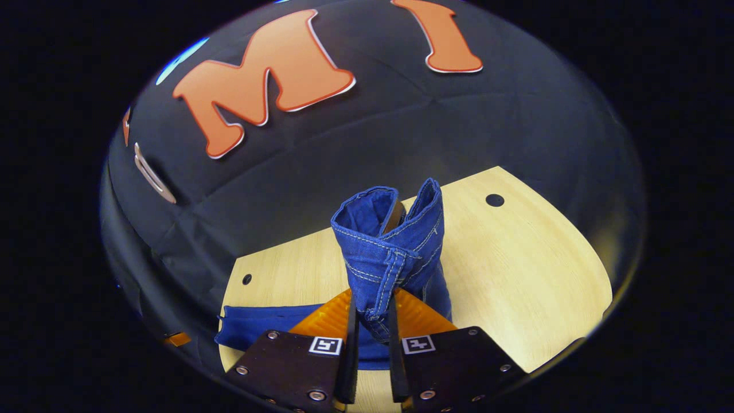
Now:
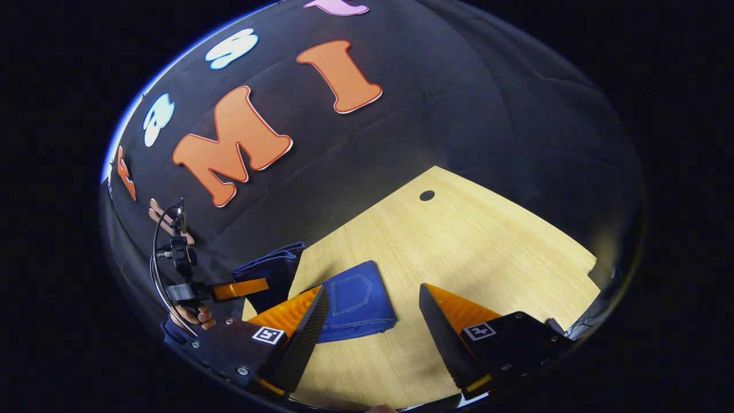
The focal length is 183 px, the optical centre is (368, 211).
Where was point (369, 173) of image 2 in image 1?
[436, 154]
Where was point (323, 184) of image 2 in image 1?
[375, 153]
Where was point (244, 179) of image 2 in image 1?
[261, 121]
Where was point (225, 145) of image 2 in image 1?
[249, 71]
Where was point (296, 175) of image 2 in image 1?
[342, 130]
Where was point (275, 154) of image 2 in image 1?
[323, 92]
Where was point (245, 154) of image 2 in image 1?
[275, 85]
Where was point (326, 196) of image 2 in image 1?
[373, 170]
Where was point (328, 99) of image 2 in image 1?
[421, 48]
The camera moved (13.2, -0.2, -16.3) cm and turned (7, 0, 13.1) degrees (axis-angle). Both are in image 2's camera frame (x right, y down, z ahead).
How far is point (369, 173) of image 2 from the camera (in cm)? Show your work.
Match in image 1: (436, 154)
Lens distortion: too large to triangulate
Depth by eye ≈ 59.7 cm
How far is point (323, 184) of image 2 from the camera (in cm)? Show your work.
Match in image 1: (375, 153)
Lens distortion: too large to triangulate
Depth by eye ≈ 56.4 cm
